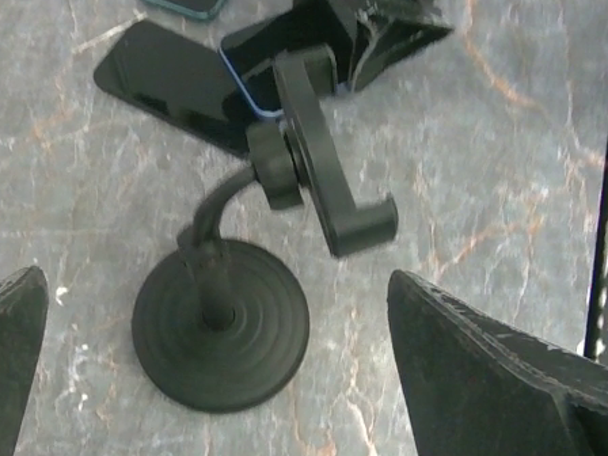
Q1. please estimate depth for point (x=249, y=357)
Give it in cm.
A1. around 35.9 centimetres

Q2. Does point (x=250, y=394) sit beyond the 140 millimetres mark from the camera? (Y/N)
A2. Y

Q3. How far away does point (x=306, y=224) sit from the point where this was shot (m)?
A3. around 0.411 metres

